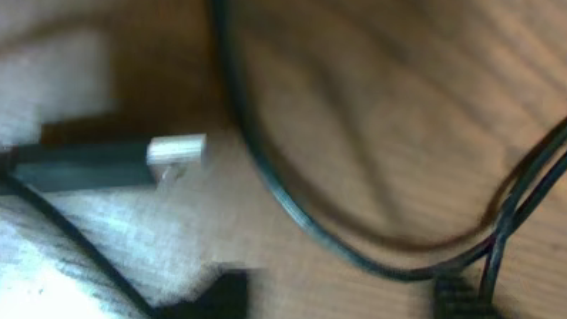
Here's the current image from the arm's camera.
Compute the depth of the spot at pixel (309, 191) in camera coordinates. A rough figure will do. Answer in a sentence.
Along the camera's viewing axis, the spot at pixel (309, 191) is 14 centimeters out.

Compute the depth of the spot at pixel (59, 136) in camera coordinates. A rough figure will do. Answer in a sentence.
Along the camera's viewing axis, the spot at pixel (59, 136) is 12 centimeters out.

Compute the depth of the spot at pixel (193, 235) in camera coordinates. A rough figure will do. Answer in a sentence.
Along the camera's viewing axis, the spot at pixel (193, 235) is 13 centimeters out.

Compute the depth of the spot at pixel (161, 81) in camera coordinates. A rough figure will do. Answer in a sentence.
Along the camera's viewing axis, the spot at pixel (161, 81) is 12 centimeters out.

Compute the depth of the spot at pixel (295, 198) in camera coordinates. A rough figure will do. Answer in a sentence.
Along the camera's viewing axis, the spot at pixel (295, 198) is 14 centimeters out.

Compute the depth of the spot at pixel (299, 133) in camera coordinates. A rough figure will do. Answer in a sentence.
Along the camera's viewing axis, the spot at pixel (299, 133) is 13 centimeters out.

